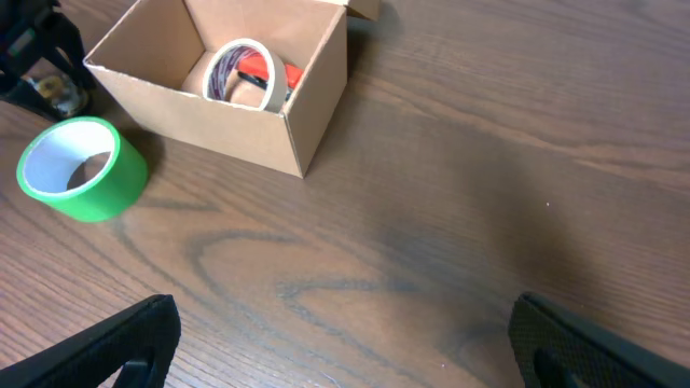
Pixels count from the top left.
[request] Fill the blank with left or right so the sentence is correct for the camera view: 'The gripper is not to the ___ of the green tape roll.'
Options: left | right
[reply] left
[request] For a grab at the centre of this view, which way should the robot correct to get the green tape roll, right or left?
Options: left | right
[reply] left
